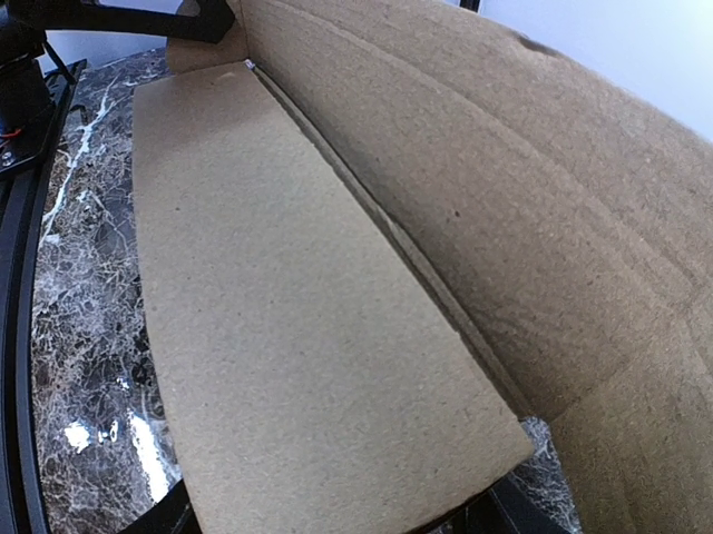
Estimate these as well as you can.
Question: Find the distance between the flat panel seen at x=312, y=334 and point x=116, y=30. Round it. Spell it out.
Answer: Fourteen centimetres

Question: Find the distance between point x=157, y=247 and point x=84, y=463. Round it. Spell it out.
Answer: Twelve centimetres

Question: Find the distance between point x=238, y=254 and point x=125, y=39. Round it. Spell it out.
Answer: Fifty-five centimetres

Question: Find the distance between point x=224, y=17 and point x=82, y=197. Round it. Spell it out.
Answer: Seventeen centimetres

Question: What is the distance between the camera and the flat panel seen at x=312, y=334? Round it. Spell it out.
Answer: Seven centimetres

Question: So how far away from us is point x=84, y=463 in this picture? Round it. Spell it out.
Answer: Twelve centimetres

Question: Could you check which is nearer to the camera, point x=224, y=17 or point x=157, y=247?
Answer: Point x=157, y=247

